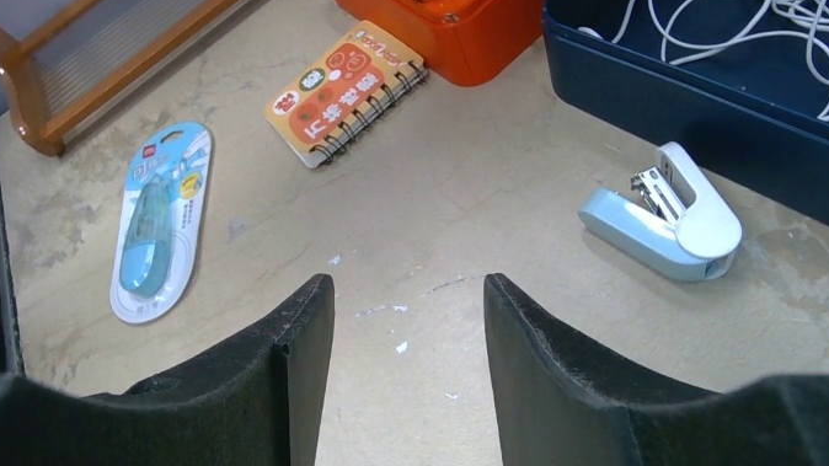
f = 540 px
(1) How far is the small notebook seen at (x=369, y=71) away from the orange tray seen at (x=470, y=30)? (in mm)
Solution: 88
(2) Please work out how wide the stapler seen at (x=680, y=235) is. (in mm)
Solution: 46
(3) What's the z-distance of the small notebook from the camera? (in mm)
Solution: 368
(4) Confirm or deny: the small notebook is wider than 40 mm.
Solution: Yes.
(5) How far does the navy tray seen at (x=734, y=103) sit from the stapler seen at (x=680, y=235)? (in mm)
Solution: 60
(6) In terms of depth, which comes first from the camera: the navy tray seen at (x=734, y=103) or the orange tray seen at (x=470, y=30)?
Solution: navy tray
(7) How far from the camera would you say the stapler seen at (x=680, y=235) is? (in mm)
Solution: 232
